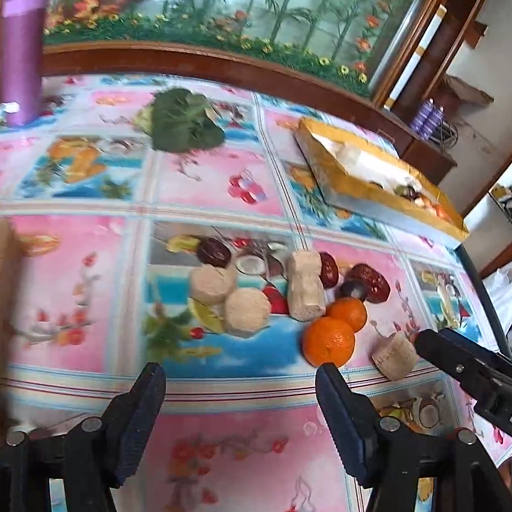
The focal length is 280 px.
**What width must the gripper clear to close on the beige ridged chunk near (246,307)?**
3 cm.

**What's the spatial distance between the beige ridged chunk near (246,307) and the purple bottle near (427,105)?**
157 cm.

**The purple bottle near (427,105) and the beige ridged chunk near (246,307): which of them is farther from the lens?**
The purple bottle.

